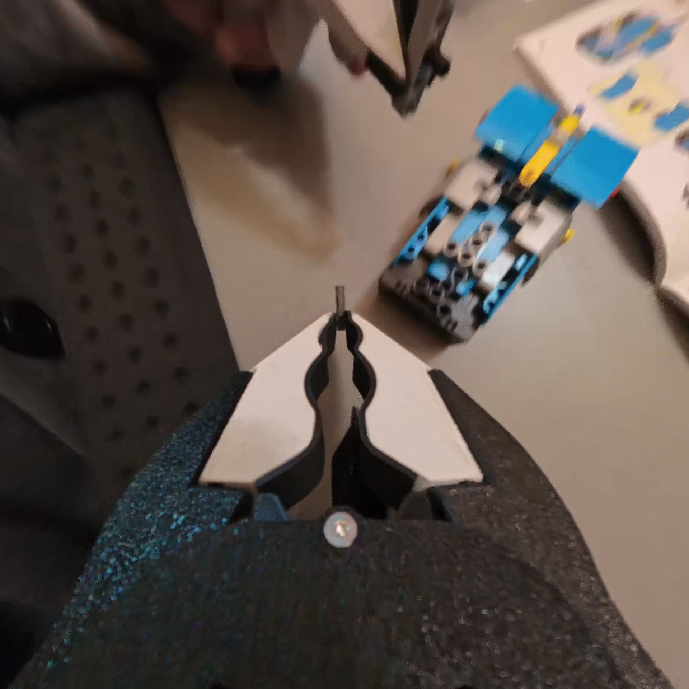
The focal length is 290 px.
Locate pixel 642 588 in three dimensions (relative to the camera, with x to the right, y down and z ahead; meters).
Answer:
(0.162, 0.132, 0.157)

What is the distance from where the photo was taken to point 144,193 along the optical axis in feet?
0.603

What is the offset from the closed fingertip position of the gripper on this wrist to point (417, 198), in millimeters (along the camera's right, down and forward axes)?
(48, -80, 37)

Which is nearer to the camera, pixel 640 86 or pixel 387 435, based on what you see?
pixel 387 435

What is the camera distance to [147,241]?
0.180 m

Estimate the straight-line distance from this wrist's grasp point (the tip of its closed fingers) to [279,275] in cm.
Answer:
6.6

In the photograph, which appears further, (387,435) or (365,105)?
(365,105)

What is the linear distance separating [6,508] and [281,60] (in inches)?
9.87

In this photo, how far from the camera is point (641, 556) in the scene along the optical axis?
15.8 cm

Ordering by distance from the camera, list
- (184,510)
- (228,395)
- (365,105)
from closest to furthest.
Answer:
(184,510) < (228,395) < (365,105)

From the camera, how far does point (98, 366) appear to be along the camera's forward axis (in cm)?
17.4

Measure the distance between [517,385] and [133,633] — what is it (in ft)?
0.617

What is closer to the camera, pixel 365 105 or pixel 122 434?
pixel 122 434

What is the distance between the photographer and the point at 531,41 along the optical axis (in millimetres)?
190

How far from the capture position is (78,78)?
19.1 cm

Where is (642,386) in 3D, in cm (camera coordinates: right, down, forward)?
(17.2, 2.4, 16.6)

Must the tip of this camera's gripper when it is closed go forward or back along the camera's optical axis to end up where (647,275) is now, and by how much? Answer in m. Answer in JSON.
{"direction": "forward", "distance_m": 0.019}

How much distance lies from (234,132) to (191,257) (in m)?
0.098

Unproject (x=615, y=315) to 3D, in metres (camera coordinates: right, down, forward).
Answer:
(0.161, -0.017, 0.171)

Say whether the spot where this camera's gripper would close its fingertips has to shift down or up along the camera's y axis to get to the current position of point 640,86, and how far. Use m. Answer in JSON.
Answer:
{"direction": "up", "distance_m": 0.140}

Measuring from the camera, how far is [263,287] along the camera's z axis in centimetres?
19.2

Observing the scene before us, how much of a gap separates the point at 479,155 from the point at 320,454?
0.156 m

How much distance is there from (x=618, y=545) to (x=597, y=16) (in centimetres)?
32.5

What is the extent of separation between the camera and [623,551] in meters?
0.159

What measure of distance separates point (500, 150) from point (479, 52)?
13.0 centimetres

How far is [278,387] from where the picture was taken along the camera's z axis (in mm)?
89

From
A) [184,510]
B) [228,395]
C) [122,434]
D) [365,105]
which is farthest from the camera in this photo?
[365,105]
